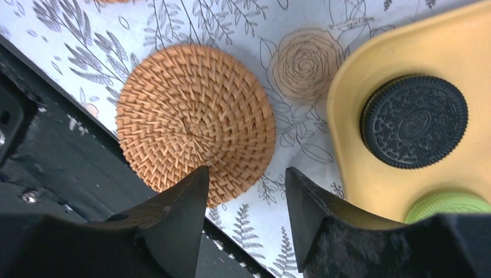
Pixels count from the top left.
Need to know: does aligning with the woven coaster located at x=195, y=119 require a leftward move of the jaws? yes
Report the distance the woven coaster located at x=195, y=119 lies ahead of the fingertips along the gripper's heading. 21 mm
